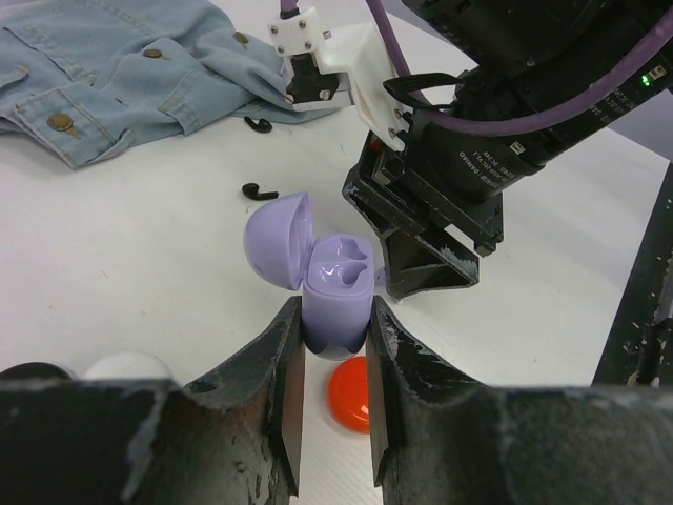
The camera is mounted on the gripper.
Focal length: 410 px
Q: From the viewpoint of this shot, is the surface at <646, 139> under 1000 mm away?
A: Yes.
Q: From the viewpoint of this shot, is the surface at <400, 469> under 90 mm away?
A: Yes.
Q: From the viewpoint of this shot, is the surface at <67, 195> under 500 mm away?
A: Yes.
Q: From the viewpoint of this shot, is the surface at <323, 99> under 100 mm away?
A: No.
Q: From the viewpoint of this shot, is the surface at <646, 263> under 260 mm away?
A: No.
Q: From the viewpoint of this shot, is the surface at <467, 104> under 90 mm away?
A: No.
